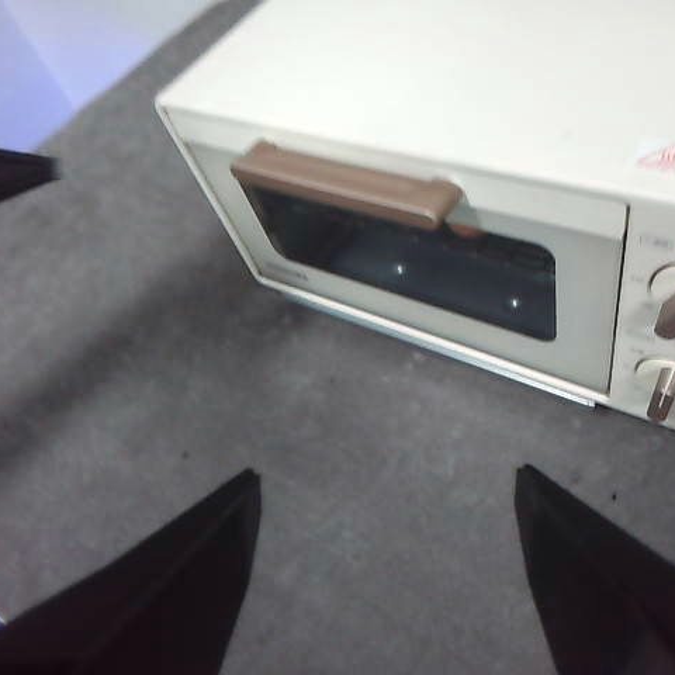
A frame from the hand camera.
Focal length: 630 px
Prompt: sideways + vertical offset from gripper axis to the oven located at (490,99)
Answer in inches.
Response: 2.1 inches right, 2.6 inches up

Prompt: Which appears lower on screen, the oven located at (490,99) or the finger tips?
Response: the finger tips

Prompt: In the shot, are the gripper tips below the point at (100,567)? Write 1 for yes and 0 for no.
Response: 0

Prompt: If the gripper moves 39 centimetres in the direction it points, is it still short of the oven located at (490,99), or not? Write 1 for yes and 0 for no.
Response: 0

